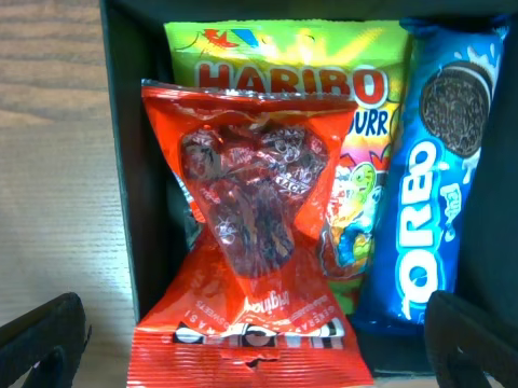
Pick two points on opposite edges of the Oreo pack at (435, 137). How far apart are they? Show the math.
Actual size ≈ 16.3 cm
Endpoints: (404, 332), (453, 30)
Size in pixels = √((453 - 404)² + (332 - 30)²) = 306 px
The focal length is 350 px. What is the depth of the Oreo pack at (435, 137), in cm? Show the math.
Depth = focal length × actual size / size in pixels = 350 × 16.3 / 306 = 18.6 cm
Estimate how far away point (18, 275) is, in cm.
24.9
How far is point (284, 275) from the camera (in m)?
0.167
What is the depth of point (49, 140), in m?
0.226
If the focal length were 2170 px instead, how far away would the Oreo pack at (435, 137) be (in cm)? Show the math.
Depth = focal length × actual size / size in pixels = 2170 × 16.3 / 306 = 115.6 cm
